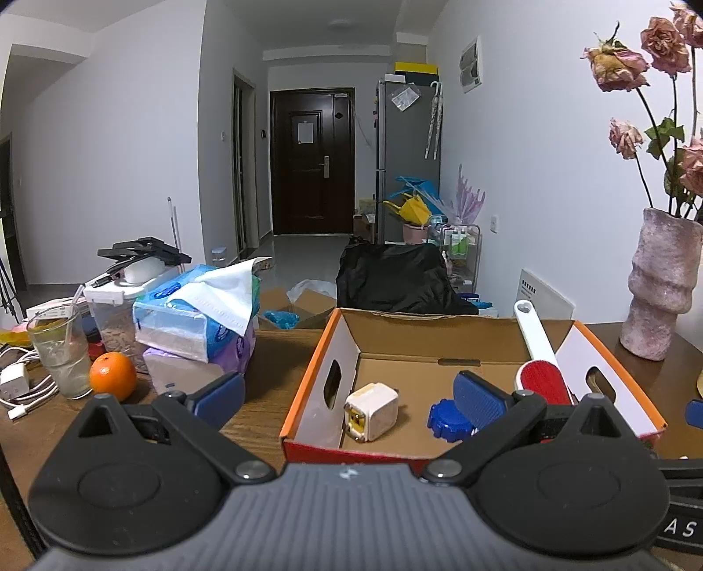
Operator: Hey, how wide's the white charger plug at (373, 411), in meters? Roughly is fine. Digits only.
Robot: 0.05
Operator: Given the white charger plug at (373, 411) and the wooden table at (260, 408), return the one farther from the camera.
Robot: wooden table
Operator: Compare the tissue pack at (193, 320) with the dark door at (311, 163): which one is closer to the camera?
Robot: tissue pack
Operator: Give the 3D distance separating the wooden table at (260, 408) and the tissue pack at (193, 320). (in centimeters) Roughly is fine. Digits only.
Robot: 12
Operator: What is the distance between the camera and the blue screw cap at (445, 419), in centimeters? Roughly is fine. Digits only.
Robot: 29
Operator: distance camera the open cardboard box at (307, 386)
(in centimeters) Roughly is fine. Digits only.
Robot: 26
